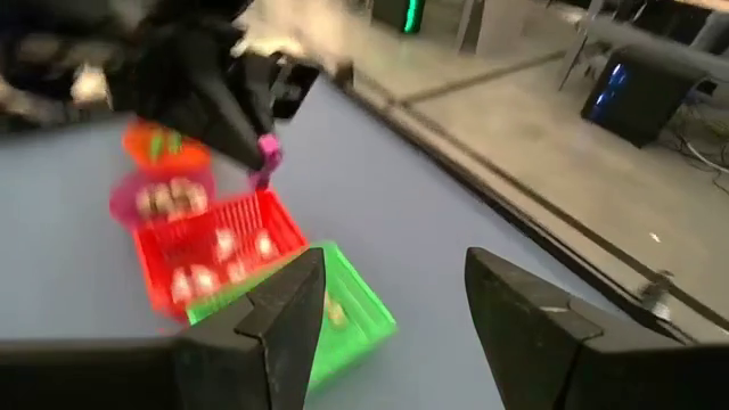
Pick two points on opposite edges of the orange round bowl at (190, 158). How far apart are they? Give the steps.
True span ≈ 11.8 cm
Edges: (124, 135), (198, 168)
Span in the image = √((198 - 124)² + (168 - 135)²) = 81 px
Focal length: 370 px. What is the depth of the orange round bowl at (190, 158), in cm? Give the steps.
Depth = focal length · true span / span in the image = 370 · 11.8 / 81 = 53.9 cm
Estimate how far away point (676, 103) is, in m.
2.114
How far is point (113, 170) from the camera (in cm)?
53.2
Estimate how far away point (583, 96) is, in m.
2.760
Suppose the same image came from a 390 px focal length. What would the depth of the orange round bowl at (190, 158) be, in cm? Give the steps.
Depth = focal length · true span / span in the image = 390 · 11.8 / 81 = 56.8 cm
